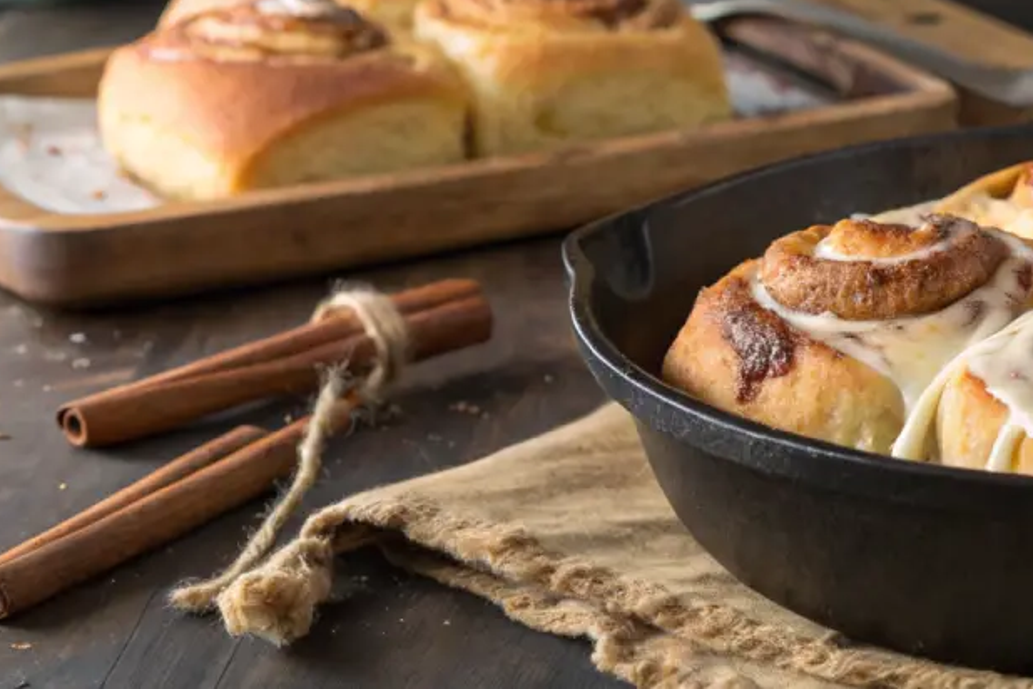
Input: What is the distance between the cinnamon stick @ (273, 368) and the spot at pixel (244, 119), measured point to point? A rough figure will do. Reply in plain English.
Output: A string stretched from the cinnamon stick @ (273, 368) to the spot at pixel (244, 119) would measure 10 cm.
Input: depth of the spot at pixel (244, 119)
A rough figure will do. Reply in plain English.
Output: The depth of the spot at pixel (244, 119) is 78 cm.
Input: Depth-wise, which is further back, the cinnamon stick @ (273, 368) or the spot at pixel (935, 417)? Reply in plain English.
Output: Comparing the spot at pixel (935, 417) and the cinnamon stick @ (273, 368), the more distant object is the cinnamon stick @ (273, 368).
